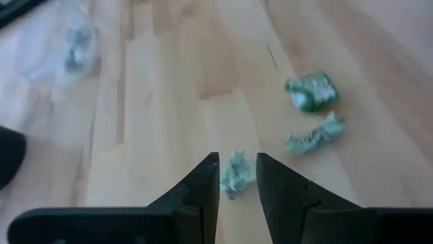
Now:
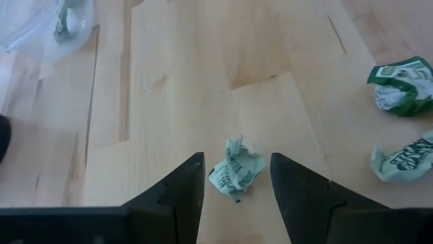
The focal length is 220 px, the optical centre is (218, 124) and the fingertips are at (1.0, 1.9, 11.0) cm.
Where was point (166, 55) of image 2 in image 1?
[152, 77]
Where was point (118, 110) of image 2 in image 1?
[116, 123]
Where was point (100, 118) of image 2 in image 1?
[101, 130]
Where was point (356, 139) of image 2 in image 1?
[281, 129]
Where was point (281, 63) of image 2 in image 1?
[234, 80]
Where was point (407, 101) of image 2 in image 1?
[308, 101]
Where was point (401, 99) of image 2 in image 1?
[304, 101]
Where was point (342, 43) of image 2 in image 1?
[275, 64]
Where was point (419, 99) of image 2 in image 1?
[317, 100]
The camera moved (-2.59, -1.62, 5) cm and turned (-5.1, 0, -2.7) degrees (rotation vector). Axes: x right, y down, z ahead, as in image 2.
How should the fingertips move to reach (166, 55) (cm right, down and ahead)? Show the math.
In image 1: (152, 77)
Lens distortion: small
With the camera's turn undone = (152, 77) rotated by (5.1, 0, 2.7) degrees = (153, 53)
Parallax in x = 153 - 166 = -13 px
Pixels from centre = 153 - 218 = -65 px
Depth = (focal length * move right - pixels from centre * move ahead) / parallax = (220 * (-2.59) - (-65) * 5) / (-13) = (-569.8 - (-325)) / (-13) = -244.8 / (-13) = 18.8 cm
Right of the camera = (x - centre x) * depth / focal length = (166 - 218) * 18.8 / 220 = -4.4 cm
Down from the camera = (y - centre y) * depth / focal length = (55 - 124) * 18.8 / 220 = -5.9 cm
From the fingertips = (right, down, depth) - fingertips = (-4.4, -5.9, 18.8) - (1.0, 1.9, 11.0) = (-5.4, -7.8, 7.8) cm
Between the fingers? no
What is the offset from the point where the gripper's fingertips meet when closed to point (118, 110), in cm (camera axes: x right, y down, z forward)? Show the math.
In image 1: (116, 123)
Lens distortion: small, but the parallax is too slight for a reliable depth
Estimated depth: about 18.9 cm
Right of the camera = (x - centre x) * depth / focal length = (118 - 218) * 18.9 / 220 = -8.6 cm
Down from the camera = (y - centre y) * depth / focal length = (110 - 124) * 18.9 / 220 = -1.2 cm
From the fingertips = (right, down, depth) - fingertips = (-8.6, -1.2, 18.9) - (1.0, 1.9, 11.0) = (-9.6, -3.1, 7.9) cm
Between the fingers? no
